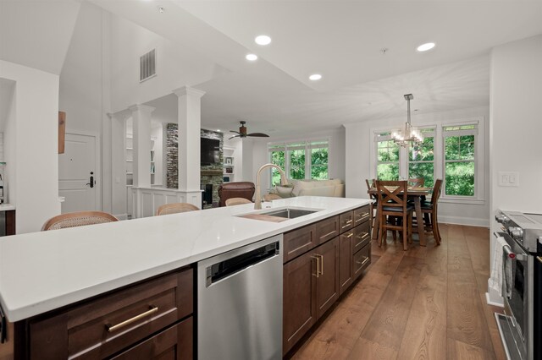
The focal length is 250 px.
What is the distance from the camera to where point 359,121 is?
6.68m

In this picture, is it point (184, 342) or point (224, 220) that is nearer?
point (184, 342)

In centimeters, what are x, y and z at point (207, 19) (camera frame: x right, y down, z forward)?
(-55, -139, 217)

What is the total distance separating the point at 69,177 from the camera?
5.56 m

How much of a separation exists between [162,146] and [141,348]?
24.2 ft

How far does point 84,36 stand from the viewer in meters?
5.84

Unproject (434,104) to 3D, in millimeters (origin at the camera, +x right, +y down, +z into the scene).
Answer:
(3296, -1533, 5098)

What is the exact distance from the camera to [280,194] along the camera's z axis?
5418 mm

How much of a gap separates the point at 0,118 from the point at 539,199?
6327 mm

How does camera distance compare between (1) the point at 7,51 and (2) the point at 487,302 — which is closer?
(2) the point at 487,302

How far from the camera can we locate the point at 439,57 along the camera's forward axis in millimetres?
2840

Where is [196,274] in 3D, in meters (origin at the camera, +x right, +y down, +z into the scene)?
(-0.27, 0.35, 0.93)

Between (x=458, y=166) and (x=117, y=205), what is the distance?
7.93 m

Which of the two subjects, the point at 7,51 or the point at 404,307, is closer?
the point at 404,307

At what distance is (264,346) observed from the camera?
1237 millimetres

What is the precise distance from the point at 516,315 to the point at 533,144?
5.20 ft

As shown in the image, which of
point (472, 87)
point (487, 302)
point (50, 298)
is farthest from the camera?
point (472, 87)

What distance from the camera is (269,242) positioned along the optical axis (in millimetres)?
1268

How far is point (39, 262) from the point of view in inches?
32.7

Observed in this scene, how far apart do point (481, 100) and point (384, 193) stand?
278 cm

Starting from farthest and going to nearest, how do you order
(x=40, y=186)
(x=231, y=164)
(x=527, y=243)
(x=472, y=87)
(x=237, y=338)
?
(x=231, y=164) → (x=472, y=87) → (x=40, y=186) → (x=527, y=243) → (x=237, y=338)

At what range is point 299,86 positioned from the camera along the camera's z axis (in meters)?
3.92

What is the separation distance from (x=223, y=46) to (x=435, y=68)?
2.84m
